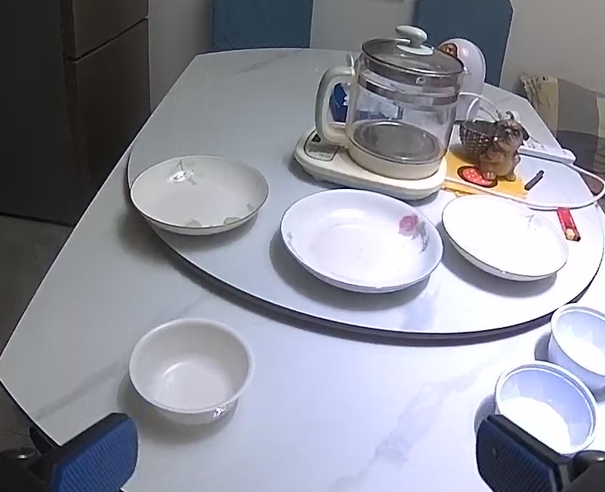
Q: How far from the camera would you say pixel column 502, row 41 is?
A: 1939 millimeters.
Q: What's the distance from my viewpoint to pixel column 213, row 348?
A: 570 millimeters.
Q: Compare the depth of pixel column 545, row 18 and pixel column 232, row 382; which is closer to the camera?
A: Pixel column 232, row 382.
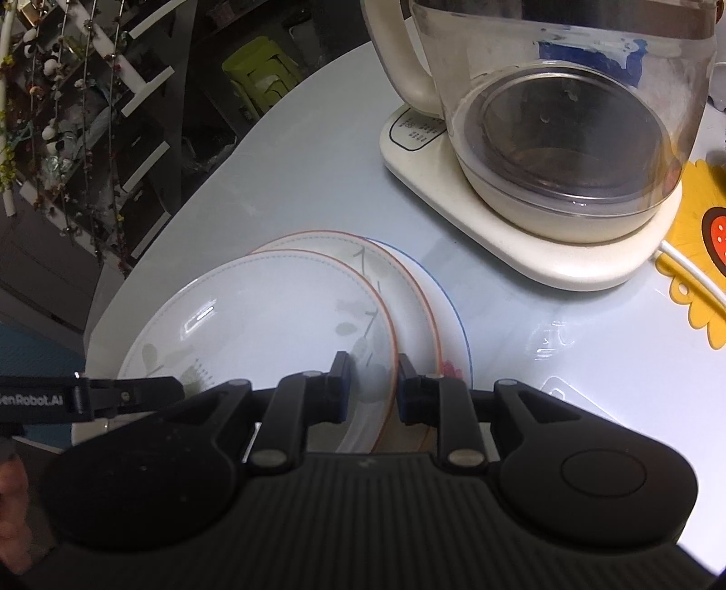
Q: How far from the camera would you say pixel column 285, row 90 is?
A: 1387 millimeters.
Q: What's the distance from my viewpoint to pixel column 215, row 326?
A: 197 millimeters.
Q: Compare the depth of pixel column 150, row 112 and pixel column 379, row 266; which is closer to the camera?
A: Pixel column 379, row 266.
